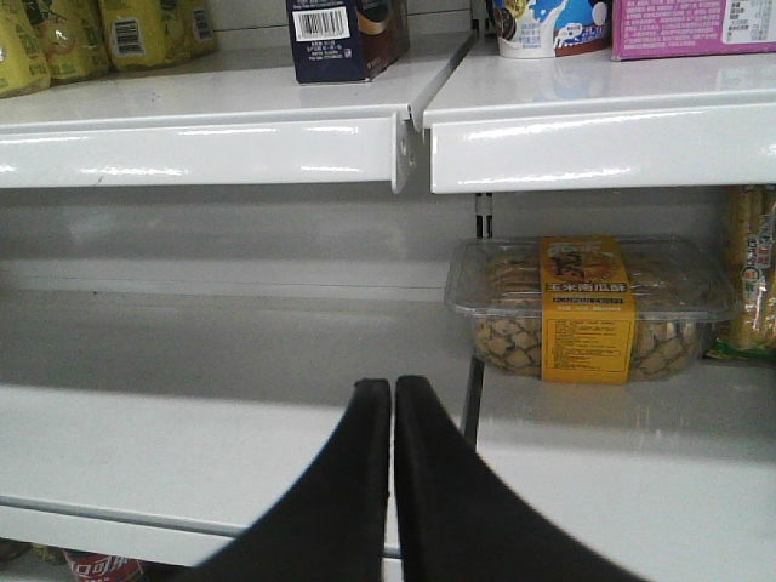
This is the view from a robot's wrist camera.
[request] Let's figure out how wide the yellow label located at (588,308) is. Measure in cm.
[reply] Width-wise, the yellow label located at (588,308) comes in at 7.4 centimeters.
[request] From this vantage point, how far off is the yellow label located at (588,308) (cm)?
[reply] From the lens, the yellow label located at (588,308) is about 50.1 centimeters away.
